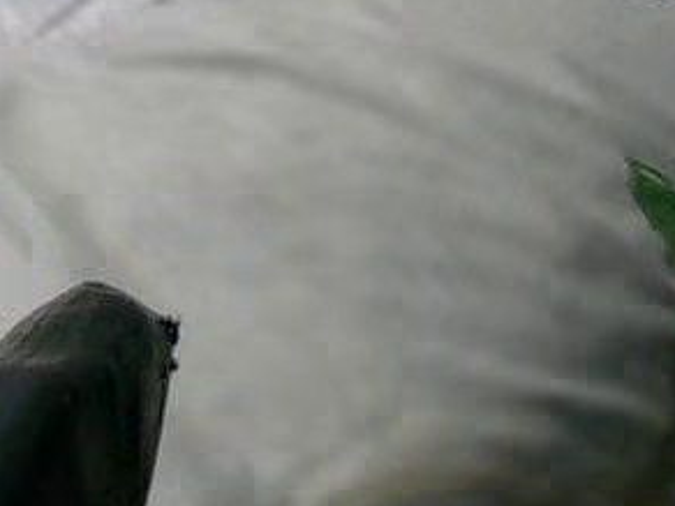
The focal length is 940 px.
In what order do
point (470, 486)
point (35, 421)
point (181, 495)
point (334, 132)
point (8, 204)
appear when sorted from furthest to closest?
point (334, 132) > point (8, 204) > point (470, 486) > point (181, 495) > point (35, 421)

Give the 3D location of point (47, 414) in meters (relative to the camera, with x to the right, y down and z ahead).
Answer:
(-0.022, 0.012, 0.073)

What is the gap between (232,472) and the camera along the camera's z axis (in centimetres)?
22.2

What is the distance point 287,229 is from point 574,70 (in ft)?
0.533

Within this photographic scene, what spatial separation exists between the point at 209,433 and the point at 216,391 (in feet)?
0.043

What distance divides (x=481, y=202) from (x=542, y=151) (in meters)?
0.042

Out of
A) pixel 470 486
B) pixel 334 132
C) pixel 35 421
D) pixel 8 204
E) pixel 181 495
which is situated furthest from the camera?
pixel 334 132

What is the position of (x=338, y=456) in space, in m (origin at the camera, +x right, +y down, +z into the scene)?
(0.000, 0.050, 0.228)

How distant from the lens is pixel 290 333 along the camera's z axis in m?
0.257

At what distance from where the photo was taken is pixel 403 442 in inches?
9.45

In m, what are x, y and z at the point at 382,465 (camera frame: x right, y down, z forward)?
(0.011, 0.053, 0.233)

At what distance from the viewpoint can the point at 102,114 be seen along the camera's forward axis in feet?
1.044

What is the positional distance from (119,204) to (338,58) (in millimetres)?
112

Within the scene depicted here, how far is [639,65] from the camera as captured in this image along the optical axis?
40.6 centimetres

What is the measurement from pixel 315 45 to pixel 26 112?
0.108 m

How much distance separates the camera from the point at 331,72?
349mm

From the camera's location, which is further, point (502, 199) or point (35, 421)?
point (502, 199)

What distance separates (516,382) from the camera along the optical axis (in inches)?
10.82

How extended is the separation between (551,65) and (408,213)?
0.122m

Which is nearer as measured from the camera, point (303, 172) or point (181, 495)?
point (181, 495)

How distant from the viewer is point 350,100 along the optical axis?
33.8 centimetres

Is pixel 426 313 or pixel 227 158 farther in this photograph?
pixel 227 158

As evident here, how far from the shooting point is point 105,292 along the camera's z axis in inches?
4.01
